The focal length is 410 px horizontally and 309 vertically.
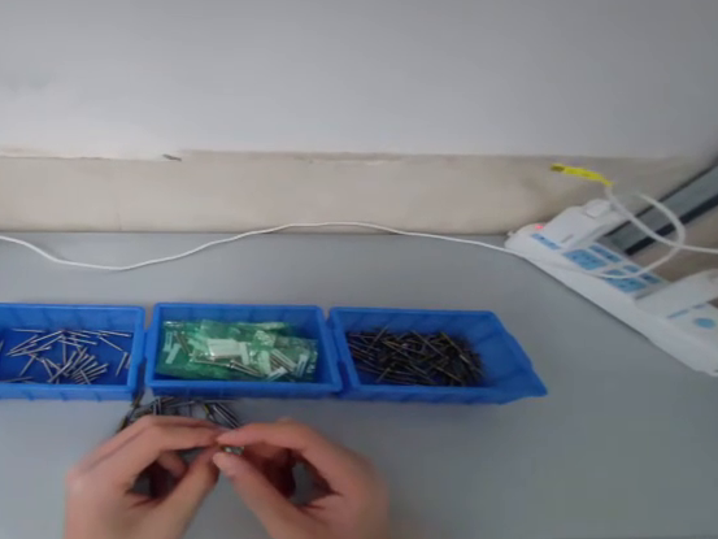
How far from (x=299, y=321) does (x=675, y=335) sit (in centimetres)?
36.3

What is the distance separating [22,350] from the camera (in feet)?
0.89

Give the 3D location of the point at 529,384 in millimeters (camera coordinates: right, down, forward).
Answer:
(121, 118, 386)

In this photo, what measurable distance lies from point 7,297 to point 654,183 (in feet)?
2.33

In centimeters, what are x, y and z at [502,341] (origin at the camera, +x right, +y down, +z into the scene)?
(10.9, 7.9, 40.8)

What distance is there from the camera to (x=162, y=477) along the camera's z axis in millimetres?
238

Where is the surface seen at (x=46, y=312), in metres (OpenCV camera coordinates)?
(-0.259, 0.049, 0.284)

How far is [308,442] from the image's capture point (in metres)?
0.23

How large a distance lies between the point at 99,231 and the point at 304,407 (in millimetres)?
346

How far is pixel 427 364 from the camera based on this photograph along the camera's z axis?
15.99 inches

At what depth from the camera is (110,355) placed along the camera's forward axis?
0.30m

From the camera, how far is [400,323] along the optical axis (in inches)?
16.08

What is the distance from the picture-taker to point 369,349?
1.301 feet

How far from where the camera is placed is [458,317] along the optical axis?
16.68 inches

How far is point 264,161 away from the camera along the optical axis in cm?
41.2

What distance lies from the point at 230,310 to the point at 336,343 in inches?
3.68
